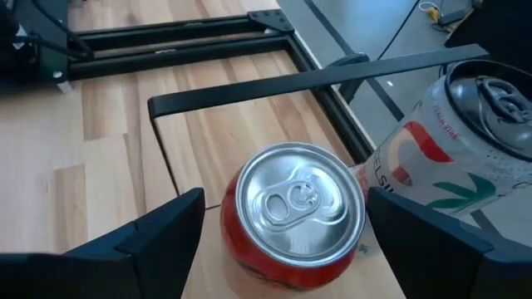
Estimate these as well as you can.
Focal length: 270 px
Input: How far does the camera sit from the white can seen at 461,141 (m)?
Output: Roughly 0.103 m from the viewpoint.
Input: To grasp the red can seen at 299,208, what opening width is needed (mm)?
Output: That'd be about 58 mm.
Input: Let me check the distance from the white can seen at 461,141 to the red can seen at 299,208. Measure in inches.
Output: That's roughly 2.7 in.
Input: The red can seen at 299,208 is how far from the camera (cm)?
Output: That's 10.9 cm.
